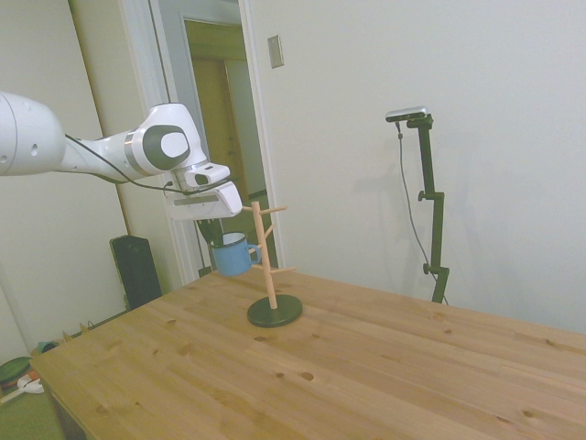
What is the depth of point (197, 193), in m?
0.792
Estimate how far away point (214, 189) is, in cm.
75.0
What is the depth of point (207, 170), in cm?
76.0
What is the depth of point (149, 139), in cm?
65.2
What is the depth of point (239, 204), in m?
0.779
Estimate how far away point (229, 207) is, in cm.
75.9
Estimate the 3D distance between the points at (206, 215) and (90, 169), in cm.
24.3
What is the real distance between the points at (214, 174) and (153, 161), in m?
0.126
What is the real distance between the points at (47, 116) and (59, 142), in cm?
3.6
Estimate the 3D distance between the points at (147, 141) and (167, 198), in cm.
21.6
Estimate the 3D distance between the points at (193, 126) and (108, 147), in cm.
17.0
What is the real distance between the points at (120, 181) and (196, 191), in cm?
15.1
